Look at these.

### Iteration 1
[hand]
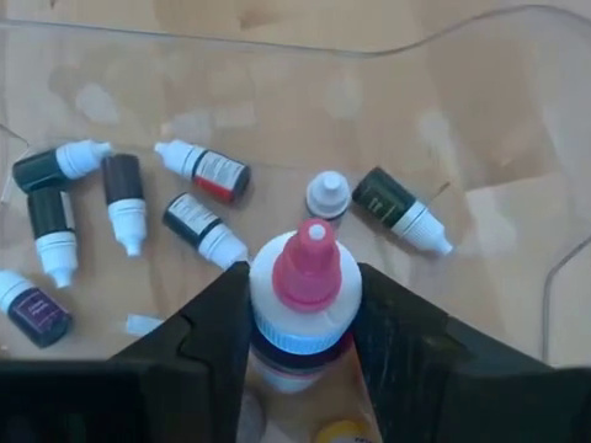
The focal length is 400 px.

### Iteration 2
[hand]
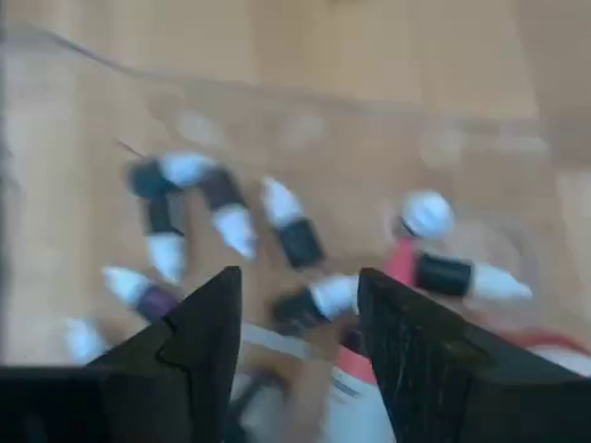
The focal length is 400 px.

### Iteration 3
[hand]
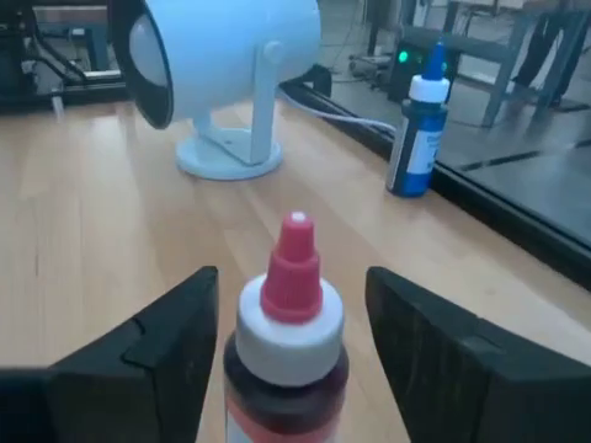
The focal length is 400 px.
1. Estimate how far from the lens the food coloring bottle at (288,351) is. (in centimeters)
8.4 centimeters
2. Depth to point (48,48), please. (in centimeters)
47.9 centimeters
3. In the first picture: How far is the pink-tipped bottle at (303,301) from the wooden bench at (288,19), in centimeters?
18.1 centimeters
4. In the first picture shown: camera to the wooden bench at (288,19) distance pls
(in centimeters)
21.7 centimeters
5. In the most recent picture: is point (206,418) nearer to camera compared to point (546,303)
yes
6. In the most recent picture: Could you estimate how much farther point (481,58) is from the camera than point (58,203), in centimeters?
259.7 centimeters
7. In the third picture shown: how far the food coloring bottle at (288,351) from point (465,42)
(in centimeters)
333.2 centimeters
